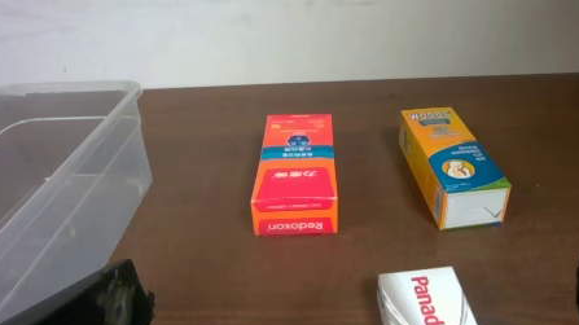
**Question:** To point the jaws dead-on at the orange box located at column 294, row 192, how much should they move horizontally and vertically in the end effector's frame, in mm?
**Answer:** 38 mm left, then 115 mm down

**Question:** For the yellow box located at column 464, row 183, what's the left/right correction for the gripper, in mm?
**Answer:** 98 mm right

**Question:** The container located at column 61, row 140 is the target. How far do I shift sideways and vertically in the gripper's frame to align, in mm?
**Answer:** 266 mm left, then 103 mm down

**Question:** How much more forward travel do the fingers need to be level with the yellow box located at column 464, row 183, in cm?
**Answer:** 21.9 cm

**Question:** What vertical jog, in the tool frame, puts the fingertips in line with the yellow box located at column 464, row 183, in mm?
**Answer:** 110 mm down

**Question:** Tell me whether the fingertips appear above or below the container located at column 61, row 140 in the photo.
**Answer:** below

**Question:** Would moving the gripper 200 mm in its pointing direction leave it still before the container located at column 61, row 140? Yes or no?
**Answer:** yes

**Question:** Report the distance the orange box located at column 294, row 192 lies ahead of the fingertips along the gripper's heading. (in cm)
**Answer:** 21.3 cm

